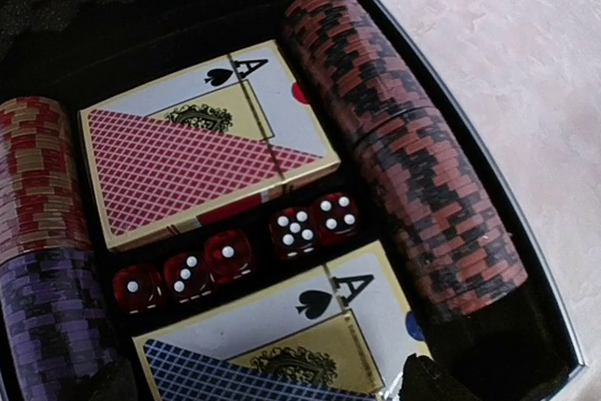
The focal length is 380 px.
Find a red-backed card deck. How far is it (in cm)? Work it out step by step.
Location: (210, 140)
Edge pixels: (93, 184), (310, 105)
Apparent span = √((310 - 93)² + (184 - 105)²) = 231 px
True span ≈ 8.9 cm
Distance from the camera = focal length × true span / apparent span = 380 × 8.9 / 231 = 14.6 cm
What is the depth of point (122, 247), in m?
0.129
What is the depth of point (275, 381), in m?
0.109
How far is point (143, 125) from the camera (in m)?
0.143
